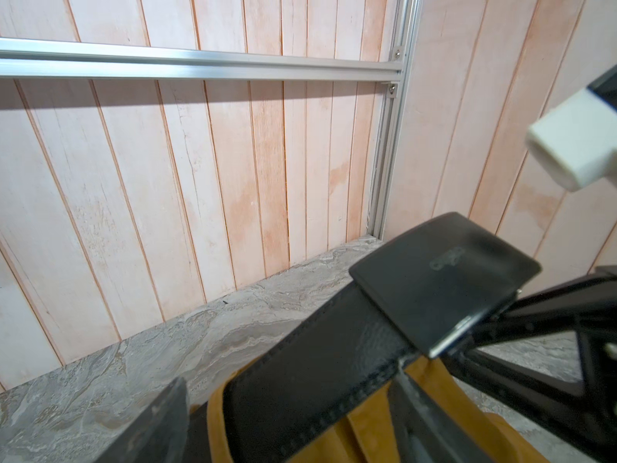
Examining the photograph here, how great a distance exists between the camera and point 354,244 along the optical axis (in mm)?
660

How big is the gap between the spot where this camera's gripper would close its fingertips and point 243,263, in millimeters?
424

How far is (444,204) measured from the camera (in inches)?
23.00

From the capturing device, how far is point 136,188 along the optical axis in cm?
34.9

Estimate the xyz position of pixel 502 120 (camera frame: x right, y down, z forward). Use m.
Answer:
(0.334, -0.179, 0.480)

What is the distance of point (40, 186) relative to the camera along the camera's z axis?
281 mm

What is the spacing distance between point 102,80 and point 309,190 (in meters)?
0.363

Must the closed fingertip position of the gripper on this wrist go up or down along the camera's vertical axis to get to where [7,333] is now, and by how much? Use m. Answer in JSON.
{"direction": "down", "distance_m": 0.068}

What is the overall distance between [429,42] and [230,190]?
472mm

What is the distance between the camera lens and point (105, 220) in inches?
13.20

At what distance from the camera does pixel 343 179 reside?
59.9 cm

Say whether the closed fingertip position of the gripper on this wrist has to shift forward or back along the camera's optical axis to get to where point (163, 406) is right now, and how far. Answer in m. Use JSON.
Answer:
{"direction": "back", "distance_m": 0.022}

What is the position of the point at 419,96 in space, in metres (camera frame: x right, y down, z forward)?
(0.230, -0.265, 0.569)

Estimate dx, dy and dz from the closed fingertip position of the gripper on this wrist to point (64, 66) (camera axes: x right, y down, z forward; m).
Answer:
(-0.240, -0.208, 0.152)

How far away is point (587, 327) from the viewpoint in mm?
113

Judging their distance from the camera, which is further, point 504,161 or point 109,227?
point 504,161

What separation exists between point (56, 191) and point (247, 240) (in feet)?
0.915

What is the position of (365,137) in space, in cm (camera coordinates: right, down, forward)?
(12.5, -19.6, 59.9)

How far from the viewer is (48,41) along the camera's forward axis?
0.777 feet

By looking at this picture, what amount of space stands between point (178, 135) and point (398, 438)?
402 millimetres

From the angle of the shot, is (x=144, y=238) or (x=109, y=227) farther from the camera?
(x=144, y=238)

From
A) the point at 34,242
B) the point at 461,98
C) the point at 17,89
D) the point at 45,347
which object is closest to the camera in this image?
the point at 17,89

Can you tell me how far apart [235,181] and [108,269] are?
225 millimetres

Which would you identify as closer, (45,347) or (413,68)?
(45,347)

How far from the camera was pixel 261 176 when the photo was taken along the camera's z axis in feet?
1.535

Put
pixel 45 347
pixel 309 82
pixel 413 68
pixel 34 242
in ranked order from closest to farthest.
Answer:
pixel 34 242
pixel 45 347
pixel 309 82
pixel 413 68
